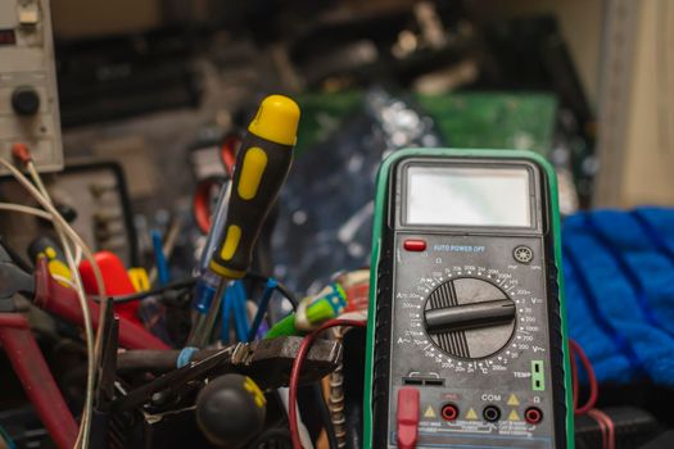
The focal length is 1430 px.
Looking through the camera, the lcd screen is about 80.8 centimetres away.
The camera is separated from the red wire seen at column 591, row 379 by 83.8 centimetres.
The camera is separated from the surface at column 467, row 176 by 81.7 centimetres.
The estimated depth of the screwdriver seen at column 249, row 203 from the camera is 74.7 centimetres.
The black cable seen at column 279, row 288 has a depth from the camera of 81.5 centimetres.
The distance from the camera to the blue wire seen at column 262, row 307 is 80.9 centimetres.
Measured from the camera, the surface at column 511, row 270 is 77.2 centimetres away.
